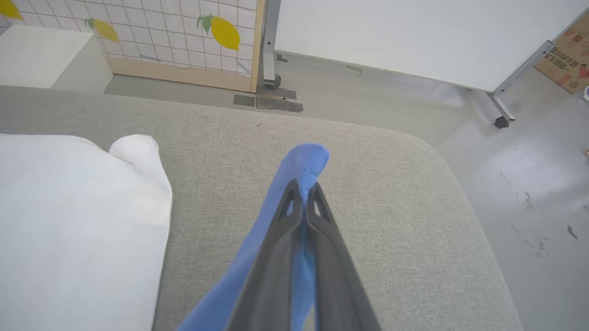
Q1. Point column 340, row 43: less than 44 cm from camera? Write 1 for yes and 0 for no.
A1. 0

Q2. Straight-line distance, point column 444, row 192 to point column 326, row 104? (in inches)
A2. Best guess: 26 in.

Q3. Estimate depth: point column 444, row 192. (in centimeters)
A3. Roughly 31 cm.

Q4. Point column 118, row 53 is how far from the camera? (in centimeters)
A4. Maybe 67 cm.

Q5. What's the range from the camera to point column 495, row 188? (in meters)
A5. Approximately 0.84 m.

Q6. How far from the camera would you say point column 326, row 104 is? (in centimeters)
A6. Close to 90 cm.

